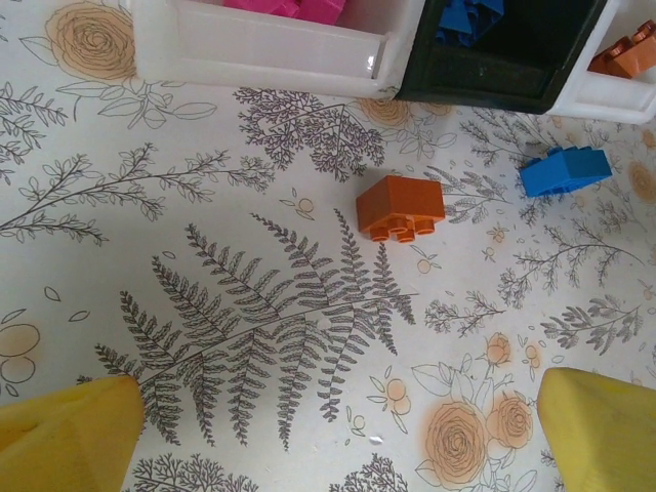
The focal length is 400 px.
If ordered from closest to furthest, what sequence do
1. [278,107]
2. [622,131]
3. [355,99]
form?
[278,107]
[355,99]
[622,131]

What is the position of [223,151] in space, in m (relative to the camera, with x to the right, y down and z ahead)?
(-0.050, -0.045, 0.187)

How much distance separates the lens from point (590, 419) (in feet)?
0.247

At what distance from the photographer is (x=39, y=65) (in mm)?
163

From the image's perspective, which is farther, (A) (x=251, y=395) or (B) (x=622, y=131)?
(B) (x=622, y=131)

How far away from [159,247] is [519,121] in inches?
10.18

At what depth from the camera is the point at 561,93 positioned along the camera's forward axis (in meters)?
0.250

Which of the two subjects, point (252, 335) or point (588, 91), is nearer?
point (252, 335)

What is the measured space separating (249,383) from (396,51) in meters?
0.164

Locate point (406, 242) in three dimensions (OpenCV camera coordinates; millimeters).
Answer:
(41, -2, 217)

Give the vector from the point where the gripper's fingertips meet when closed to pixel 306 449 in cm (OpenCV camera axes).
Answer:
(-1.2, 5.2, 7.5)

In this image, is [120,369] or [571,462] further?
[120,369]

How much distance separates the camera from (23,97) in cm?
15.7

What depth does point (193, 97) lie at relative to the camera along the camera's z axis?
187 millimetres

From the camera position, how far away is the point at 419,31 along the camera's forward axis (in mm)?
186

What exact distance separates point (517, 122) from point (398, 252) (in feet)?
0.506

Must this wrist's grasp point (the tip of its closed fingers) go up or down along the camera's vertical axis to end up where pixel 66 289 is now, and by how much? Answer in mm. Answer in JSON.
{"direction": "up", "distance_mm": 18}

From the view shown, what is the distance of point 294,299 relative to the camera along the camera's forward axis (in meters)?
0.183

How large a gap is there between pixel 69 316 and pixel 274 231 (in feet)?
0.288

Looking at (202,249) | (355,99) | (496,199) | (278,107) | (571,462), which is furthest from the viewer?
(496,199)

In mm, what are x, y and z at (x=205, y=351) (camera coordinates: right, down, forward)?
(-51, 42, 162)

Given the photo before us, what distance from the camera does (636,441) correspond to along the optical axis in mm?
64

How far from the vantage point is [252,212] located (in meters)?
0.185

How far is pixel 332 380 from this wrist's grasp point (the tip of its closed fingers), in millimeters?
91

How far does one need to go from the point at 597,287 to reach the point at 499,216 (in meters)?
0.095

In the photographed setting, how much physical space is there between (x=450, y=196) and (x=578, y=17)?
123mm

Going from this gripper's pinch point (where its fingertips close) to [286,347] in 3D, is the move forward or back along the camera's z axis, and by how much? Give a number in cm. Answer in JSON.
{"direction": "forward", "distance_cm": 8.2}
